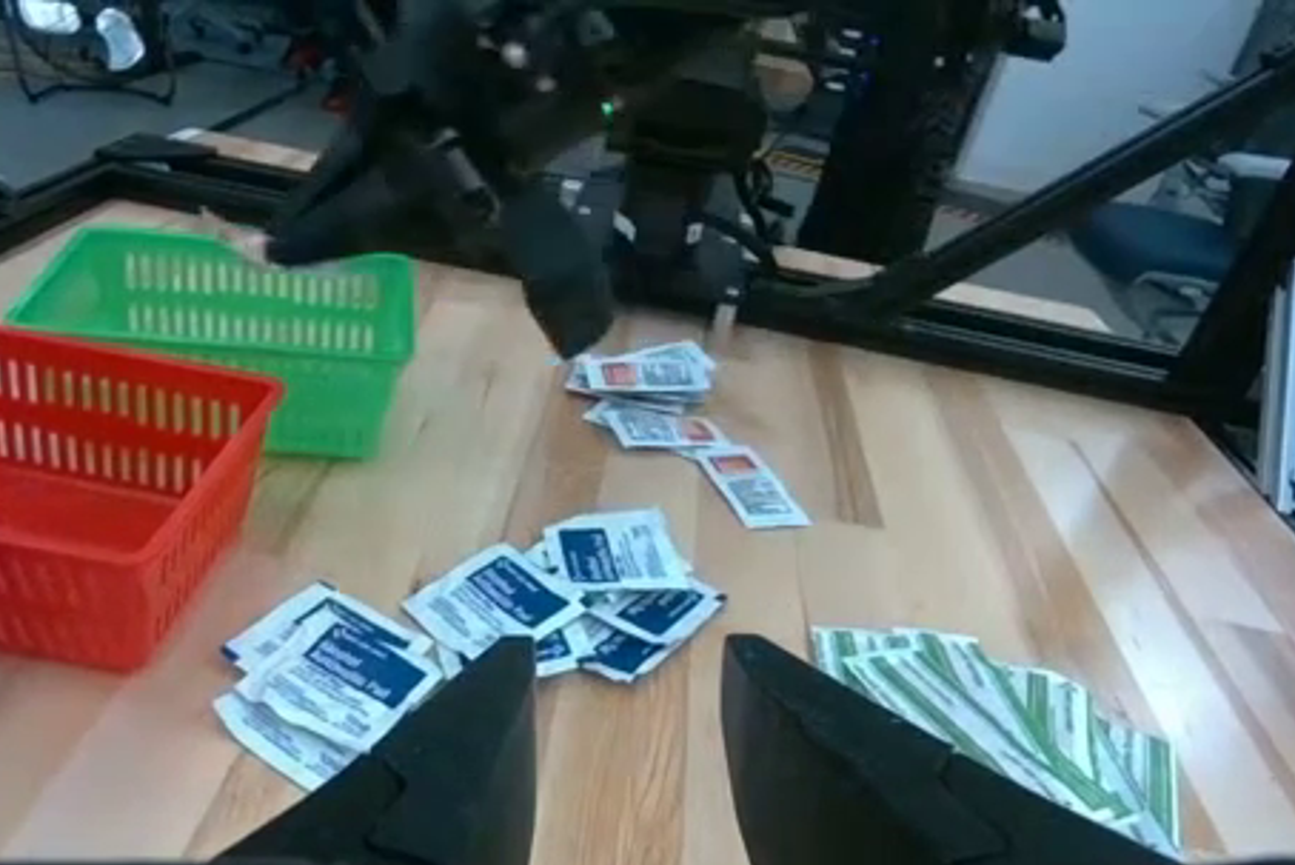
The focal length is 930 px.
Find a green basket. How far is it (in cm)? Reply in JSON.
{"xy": [155, 289], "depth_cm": 44.2}
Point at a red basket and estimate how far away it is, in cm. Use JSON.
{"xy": [61, 452], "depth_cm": 35.5}
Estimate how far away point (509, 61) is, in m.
0.31
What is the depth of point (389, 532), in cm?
36.8
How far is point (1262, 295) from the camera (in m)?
0.55
